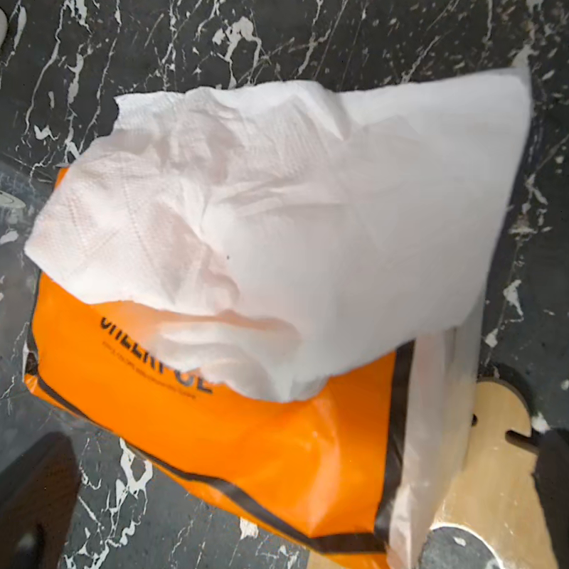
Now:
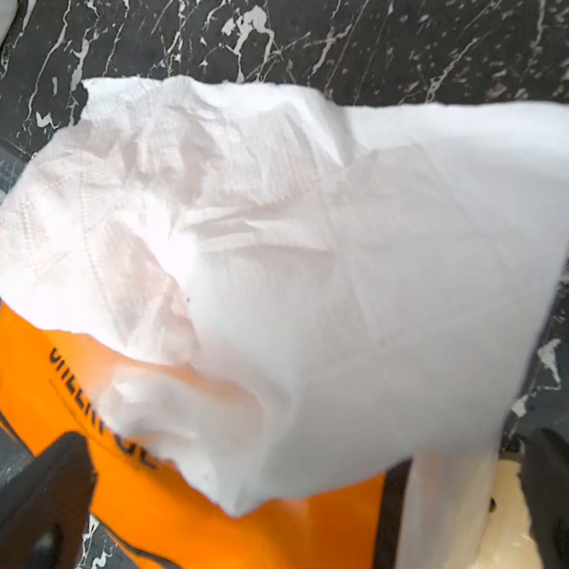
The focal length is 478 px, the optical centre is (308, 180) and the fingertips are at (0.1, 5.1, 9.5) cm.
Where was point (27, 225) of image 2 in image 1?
[74, 215]
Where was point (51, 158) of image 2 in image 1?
[91, 160]
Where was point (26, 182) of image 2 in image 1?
[70, 180]
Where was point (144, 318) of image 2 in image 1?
[187, 279]
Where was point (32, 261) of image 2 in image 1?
[82, 244]
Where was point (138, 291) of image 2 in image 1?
[179, 258]
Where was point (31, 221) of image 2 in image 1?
[78, 211]
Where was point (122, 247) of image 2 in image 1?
[164, 222]
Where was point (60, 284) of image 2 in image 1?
[110, 260]
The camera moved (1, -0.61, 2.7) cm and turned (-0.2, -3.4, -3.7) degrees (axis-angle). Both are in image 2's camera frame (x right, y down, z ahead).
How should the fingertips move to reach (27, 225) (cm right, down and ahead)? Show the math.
Match in image 1: (74, 215)
Lens distortion: small
Without the rotation = (74, 215) rotated by (0.2, 3.4, 3.7) degrees = (107, 199)
Shift in x = 107 − 27 = 80 px
Pixels from centre = 107 − 308 = -201 px
Depth = (focal length × move right − pixels from centre × move ahead) ÷ shift = (478 × 1 − (-201) × 2.7) ÷ 80 = (478 − (-542.7)) ÷ 80 = 1020.7 ÷ 80 = 12.8 cm
Right of the camera = (x − centre x) × depth ÷ focal length = (27 − 308) × 12.8 ÷ 478 = -7.5 cm
Down from the camera = (y − centre y) × depth ÷ focal length = (225 − 180) × 12.8 ÷ 478 = 1.2 cm
From the fingertips = (right, down, depth) − fingertips = (-7.5, 1.2, 12.8) − (0.1, 5.1, 9.5) = (-7.6, -3.9, 3.3) cm
Between the fingers? no
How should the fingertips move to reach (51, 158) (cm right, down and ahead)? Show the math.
Match in image 1: (91, 160)
Lens distortion: small
Without the rotation = (91, 160) rotated by (0.2, 3.4, 3.7) degrees = (126, 146)
Shift in x = 126 − 51 = 75 px
Pixels from centre = 126 − 308 = -182 px
Depth = (focal length × move right − pixels from centre × move ahead) ÷ shift = (478 × 1 − (-182) × 2.7) ÷ 75 = (478 − (-491.4)) ÷ 75 = 969.4 ÷ 75 = 12.9 cm
Right of the camera = (x − centre x) × depth ÷ focal length = (51 − 308) × 12.9 ÷ 478 = -6.9 cm
Down from the camera = (y − centre y) × depth ÷ focal length = (158 − 180) × 12.9 ÷ 478 = -0.6 cm
From the fingertips = (right, down, depth) − fingertips = (-6.9, -0.6, 12.9) − (0.1, 5.1, 9.5) = (-7.0, -5.7, 3.4) cm
Between the fingers? no
